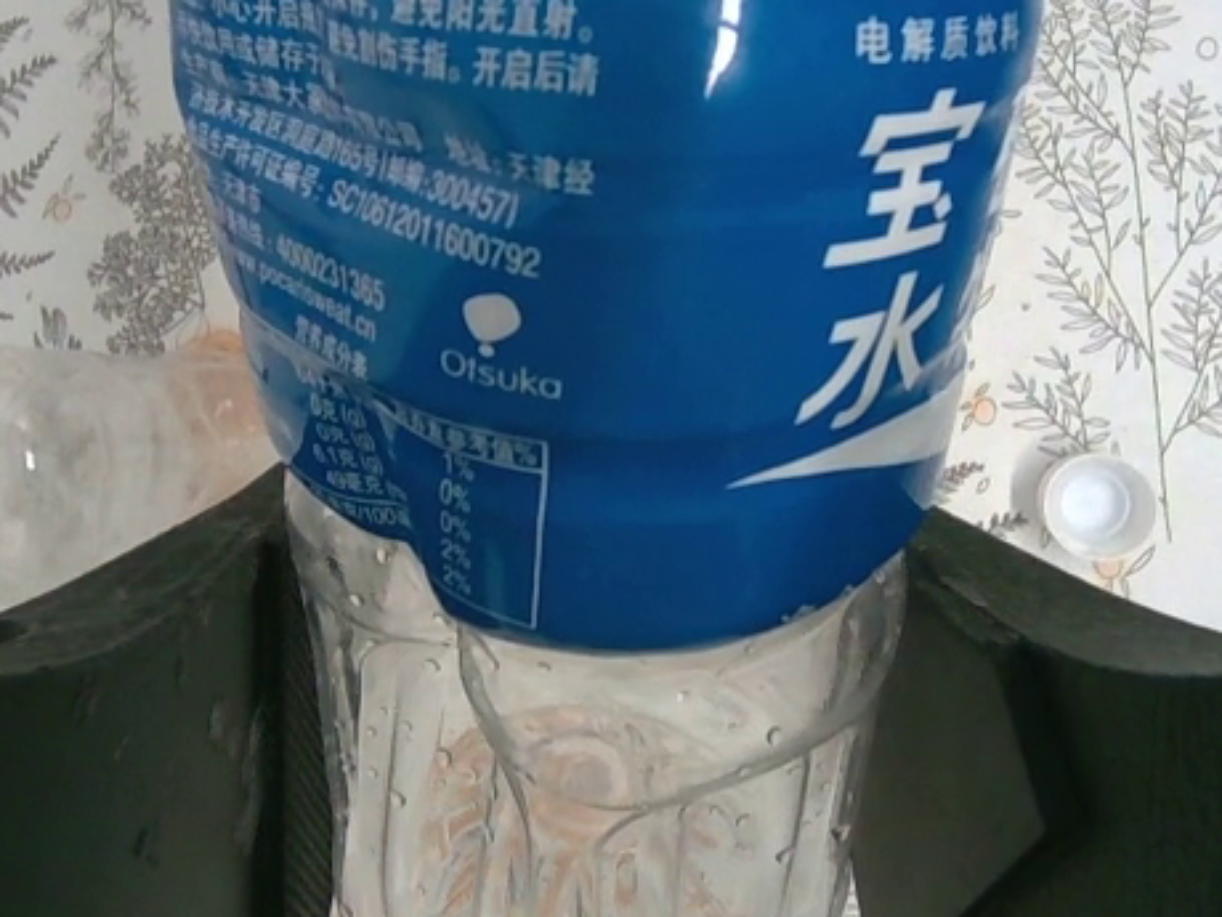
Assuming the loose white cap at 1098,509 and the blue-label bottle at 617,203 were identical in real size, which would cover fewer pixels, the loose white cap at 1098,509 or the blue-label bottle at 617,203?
the loose white cap
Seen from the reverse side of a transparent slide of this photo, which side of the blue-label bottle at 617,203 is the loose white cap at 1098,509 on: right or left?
left
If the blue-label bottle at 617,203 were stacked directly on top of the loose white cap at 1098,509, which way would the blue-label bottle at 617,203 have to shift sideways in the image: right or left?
right
